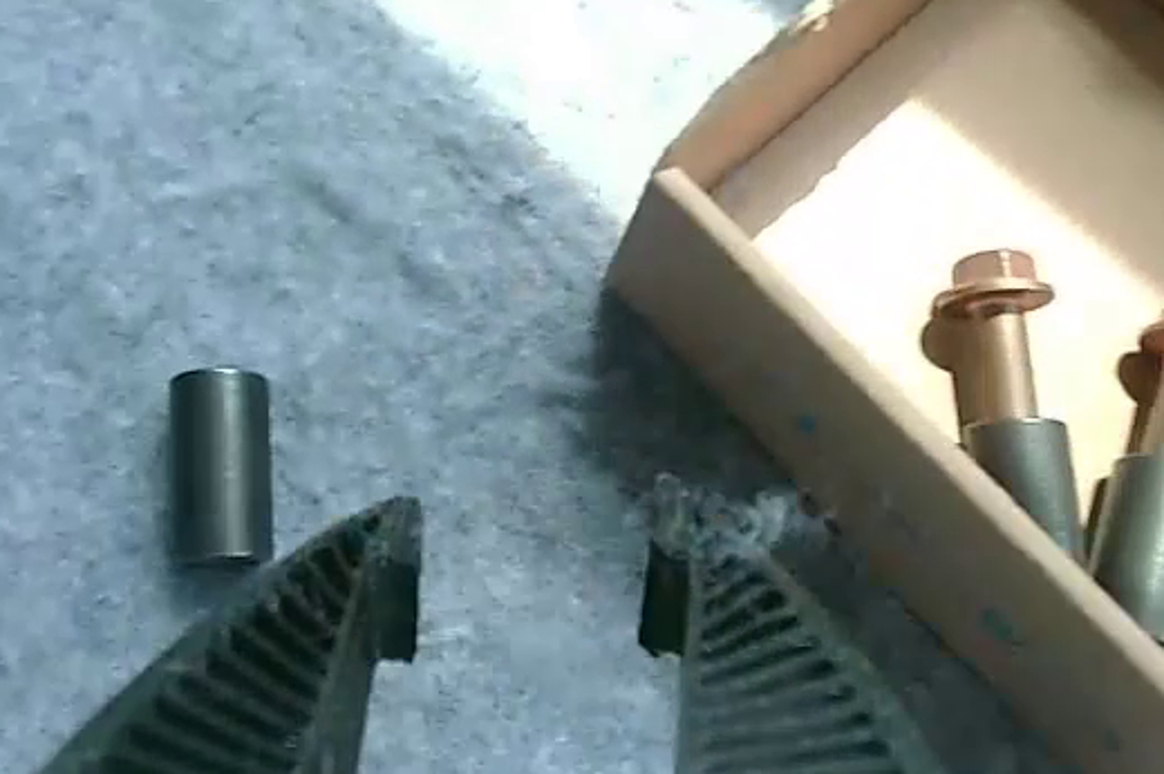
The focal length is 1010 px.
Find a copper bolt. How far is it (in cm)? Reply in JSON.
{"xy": [994, 289], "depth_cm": 19.3}
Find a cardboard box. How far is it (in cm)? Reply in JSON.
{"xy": [979, 90], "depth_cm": 22.9}
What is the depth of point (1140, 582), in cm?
18.2
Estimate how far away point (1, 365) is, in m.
0.195
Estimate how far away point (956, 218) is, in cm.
21.9
